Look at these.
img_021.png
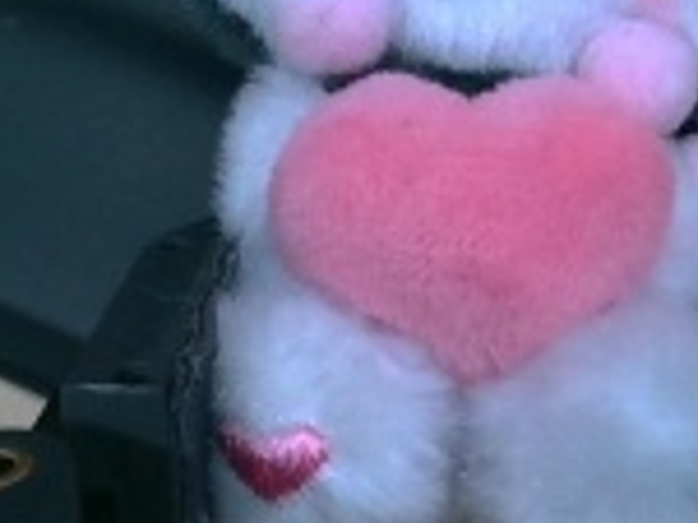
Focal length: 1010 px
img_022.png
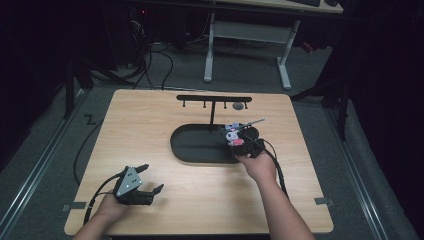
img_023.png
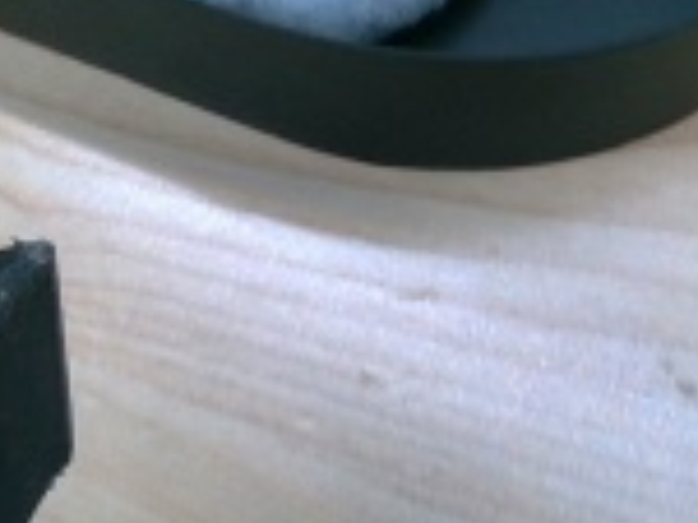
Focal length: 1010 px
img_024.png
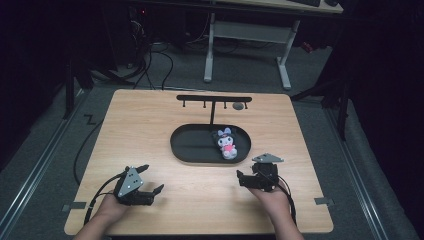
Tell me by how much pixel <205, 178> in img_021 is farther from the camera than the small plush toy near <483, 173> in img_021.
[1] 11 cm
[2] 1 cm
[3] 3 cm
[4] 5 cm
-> [1]
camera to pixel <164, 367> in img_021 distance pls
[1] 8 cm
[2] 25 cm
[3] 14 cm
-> [1]
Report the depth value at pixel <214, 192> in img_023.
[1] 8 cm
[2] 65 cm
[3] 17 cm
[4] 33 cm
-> [3]
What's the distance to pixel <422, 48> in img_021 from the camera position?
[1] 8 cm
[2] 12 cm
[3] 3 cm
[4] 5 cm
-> [1]
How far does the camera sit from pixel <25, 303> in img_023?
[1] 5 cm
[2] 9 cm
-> [2]
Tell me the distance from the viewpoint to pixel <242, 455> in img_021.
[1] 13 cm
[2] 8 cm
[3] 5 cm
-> [2]
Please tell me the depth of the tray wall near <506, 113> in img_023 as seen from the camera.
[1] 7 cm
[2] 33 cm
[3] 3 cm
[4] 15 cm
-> [4]
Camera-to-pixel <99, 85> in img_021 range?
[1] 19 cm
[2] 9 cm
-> [1]
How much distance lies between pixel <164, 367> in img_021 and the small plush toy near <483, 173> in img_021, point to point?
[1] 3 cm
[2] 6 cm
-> [1]
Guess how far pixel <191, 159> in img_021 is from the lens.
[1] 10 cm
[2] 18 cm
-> [2]
